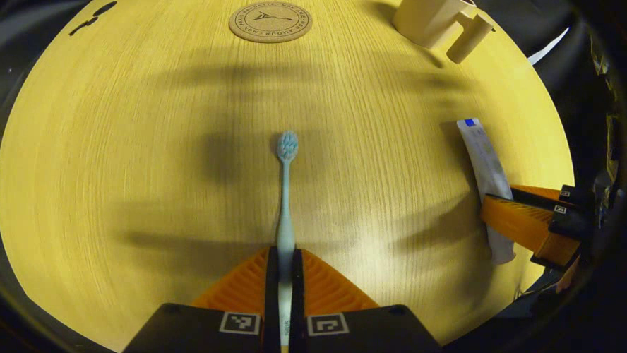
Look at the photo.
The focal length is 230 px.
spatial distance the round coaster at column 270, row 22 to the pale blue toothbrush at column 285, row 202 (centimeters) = 20.4
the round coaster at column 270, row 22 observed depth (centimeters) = 18.2
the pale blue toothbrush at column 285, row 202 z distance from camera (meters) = 0.148
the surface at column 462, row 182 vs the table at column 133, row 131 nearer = table at column 133, row 131
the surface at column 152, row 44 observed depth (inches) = 6.1
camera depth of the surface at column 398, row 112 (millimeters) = 180
